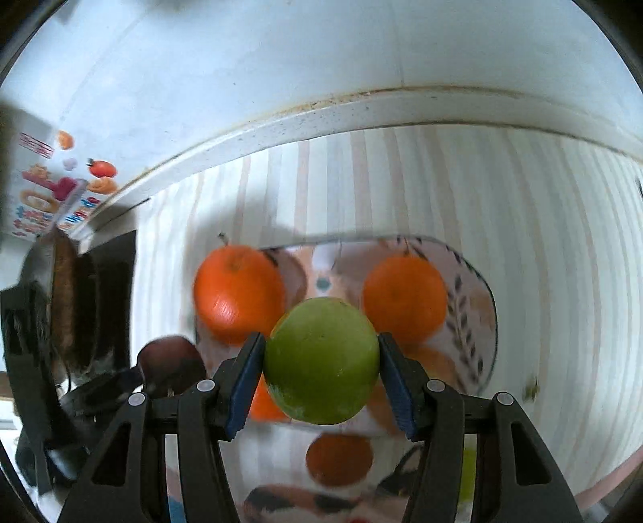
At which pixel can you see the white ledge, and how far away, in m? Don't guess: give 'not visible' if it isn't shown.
(x=361, y=110), 0.219 m
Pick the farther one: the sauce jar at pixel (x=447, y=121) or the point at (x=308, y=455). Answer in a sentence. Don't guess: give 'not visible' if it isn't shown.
not visible
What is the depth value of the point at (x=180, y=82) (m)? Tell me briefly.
0.165 m from the camera.
